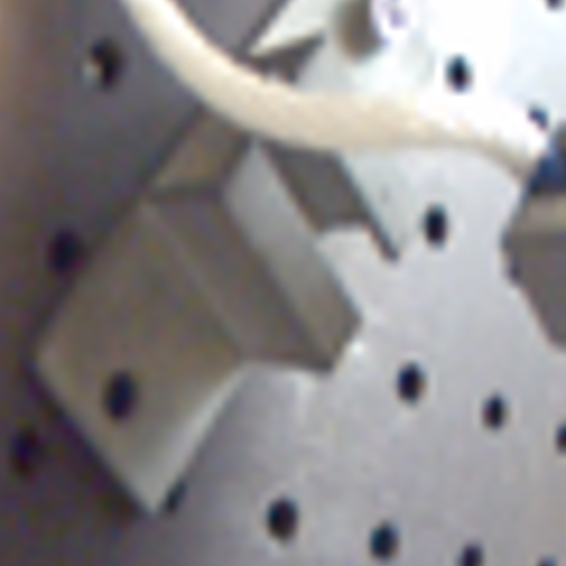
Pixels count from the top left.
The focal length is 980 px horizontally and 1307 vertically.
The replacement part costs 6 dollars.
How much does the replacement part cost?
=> The replacement part costs 6 dollars.
Which is nearest the camera out of the surface at x=496, y=459 and the surface at x=88, y=552?
=> The surface at x=88, y=552.
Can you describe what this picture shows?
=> It is a blurry close-up of an angular grey-beige piece that looks like a bracket on a pale surface dotted with dark holes, with a cream-coloured cord-like strip curving across the top.
Can you tell how far the metal bracket at x=208, y=301 is from the camera?
=> 160 mm.
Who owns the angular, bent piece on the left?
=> The photo can't tell me that.
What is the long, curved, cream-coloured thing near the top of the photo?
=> It looks like a cable or tube.
